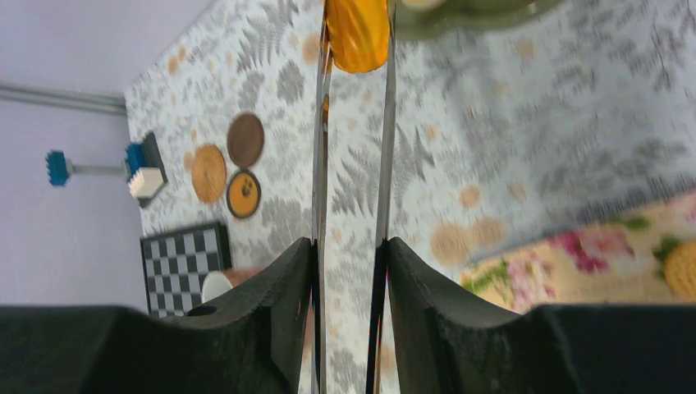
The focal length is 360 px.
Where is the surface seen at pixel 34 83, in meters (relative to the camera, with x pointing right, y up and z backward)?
(-0.659, 0.245, -0.732)

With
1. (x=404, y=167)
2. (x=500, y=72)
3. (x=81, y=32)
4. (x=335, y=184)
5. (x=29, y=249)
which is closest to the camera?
(x=500, y=72)

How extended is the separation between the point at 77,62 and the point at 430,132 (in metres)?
0.732

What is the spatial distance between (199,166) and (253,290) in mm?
626

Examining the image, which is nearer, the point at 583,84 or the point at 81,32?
the point at 583,84

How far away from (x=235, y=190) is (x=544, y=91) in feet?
1.533

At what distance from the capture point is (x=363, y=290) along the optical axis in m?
0.446

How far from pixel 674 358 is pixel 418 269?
7.3cm

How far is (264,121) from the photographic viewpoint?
0.545 meters

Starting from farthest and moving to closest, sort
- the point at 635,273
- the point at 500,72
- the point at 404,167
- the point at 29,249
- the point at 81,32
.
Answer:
1. the point at 29,249
2. the point at 81,32
3. the point at 404,167
4. the point at 500,72
5. the point at 635,273

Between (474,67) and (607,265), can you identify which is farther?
(474,67)

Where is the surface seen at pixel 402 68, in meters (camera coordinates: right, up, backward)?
(0.058, 0.150, -0.400)

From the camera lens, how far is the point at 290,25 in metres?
0.504

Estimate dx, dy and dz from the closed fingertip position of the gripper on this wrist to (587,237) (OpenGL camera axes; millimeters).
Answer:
(200, -13, -149)

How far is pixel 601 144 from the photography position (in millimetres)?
292

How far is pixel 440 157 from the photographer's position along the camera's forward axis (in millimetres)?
378

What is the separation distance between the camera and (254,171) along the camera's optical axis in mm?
564

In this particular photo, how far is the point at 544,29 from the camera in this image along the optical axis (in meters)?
0.313

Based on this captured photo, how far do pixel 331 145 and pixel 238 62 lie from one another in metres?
0.248

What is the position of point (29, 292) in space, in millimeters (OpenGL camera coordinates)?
(-621, -176, -677)

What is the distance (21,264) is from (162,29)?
0.527 m

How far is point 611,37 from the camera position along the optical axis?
0.285 meters

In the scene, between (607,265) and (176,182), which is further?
(176,182)

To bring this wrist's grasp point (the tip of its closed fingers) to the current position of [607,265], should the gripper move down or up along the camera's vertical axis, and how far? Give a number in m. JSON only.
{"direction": "down", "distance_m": 0.035}

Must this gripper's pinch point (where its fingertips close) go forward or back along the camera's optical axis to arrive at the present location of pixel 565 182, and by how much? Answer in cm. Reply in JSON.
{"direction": "forward", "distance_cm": 16.0}

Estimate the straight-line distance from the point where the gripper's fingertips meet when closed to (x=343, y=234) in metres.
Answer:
0.313

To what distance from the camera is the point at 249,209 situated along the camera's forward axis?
0.574 metres
